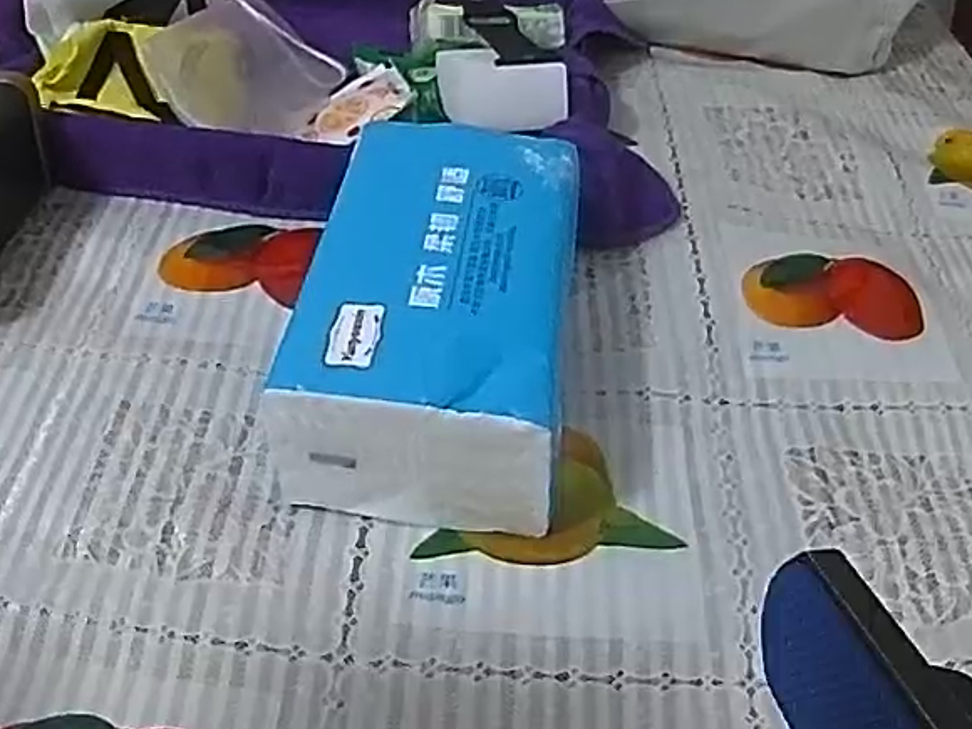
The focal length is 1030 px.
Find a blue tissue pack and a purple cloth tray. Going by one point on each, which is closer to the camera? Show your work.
Blue tissue pack: pixel (416, 367), depth ≈ 30.6 cm
Purple cloth tray: pixel (342, 4), depth ≈ 61.1 cm
Comparison: 30.6 < 61.1
Closer to the camera: blue tissue pack
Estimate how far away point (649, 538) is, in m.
0.32
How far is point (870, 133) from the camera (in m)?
0.51
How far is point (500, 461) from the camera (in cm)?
30.5
